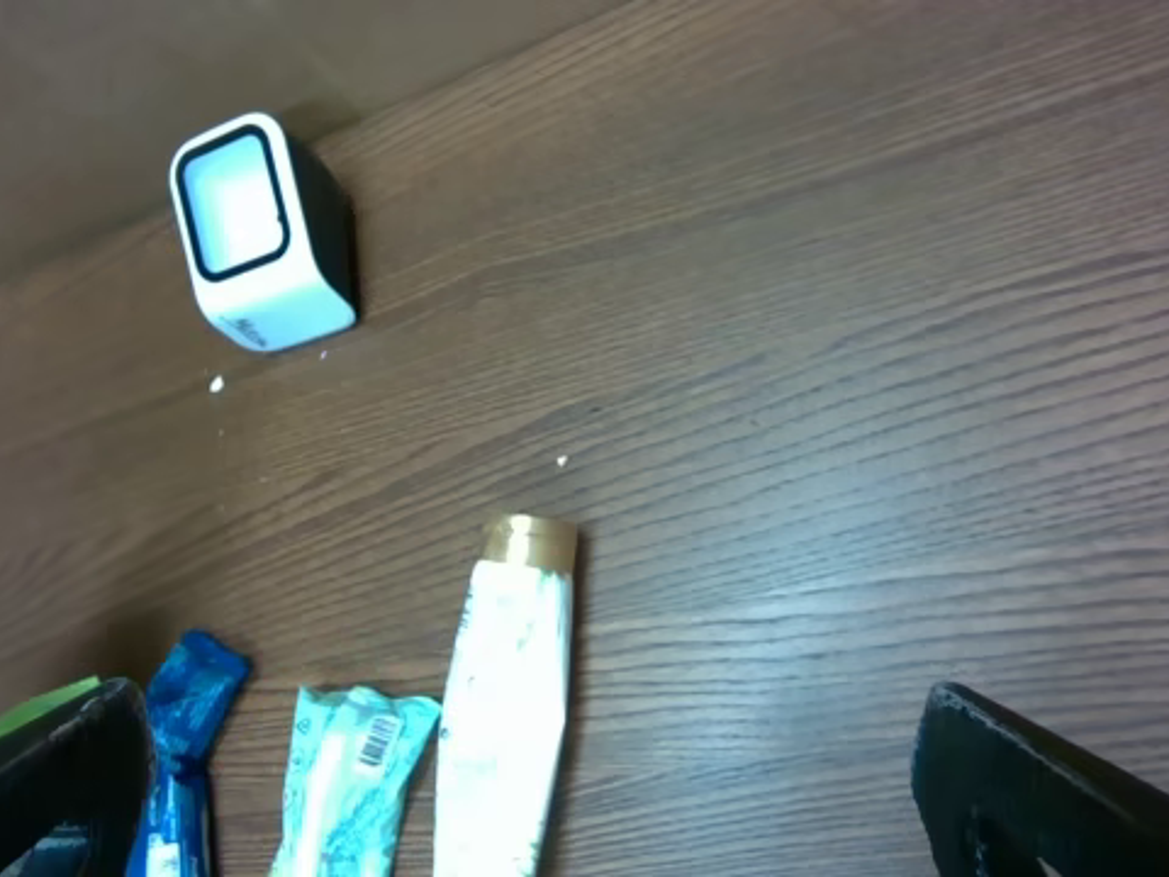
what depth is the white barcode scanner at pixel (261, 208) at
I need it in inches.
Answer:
It's 19 inches away.
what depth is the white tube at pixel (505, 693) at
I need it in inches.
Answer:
It's 15 inches away.
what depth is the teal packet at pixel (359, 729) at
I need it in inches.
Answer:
It's 16 inches away.
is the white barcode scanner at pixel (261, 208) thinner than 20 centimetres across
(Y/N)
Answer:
Y.
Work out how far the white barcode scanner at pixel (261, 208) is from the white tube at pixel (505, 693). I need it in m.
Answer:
It's about 0.32 metres.
